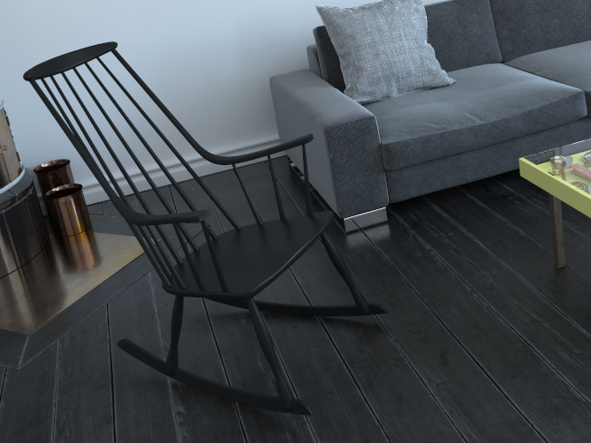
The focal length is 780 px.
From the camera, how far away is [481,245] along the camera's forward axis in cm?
295

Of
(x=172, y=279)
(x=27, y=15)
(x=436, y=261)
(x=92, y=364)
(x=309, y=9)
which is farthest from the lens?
(x=309, y=9)

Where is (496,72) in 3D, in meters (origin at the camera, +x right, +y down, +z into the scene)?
(0.97, -0.71, 3.66)

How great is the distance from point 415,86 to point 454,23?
0.52 metres

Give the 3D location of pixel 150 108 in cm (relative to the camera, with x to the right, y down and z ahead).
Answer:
(-74, -58, 400)

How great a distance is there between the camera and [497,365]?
230 cm

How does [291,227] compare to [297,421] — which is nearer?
[297,421]

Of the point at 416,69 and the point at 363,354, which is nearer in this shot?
the point at 363,354

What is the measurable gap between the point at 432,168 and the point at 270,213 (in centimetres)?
79

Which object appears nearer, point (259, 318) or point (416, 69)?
point (259, 318)

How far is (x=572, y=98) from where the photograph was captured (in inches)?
128

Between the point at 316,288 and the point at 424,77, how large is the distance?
123 cm

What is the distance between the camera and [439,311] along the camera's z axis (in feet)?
8.55

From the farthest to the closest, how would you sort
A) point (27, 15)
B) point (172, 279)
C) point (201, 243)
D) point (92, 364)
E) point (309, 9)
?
1. point (309, 9)
2. point (27, 15)
3. point (201, 243)
4. point (92, 364)
5. point (172, 279)

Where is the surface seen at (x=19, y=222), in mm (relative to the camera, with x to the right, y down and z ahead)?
(-1198, -2, 3506)

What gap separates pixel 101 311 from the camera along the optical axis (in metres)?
3.03

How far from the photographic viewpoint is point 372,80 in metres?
3.49

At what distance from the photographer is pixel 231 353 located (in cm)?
262

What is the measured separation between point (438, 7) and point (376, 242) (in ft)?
4.60

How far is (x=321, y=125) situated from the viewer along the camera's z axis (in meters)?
3.10

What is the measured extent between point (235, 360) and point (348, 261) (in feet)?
2.18

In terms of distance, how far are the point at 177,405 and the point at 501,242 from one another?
1325mm

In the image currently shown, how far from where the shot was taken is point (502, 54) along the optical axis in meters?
3.92
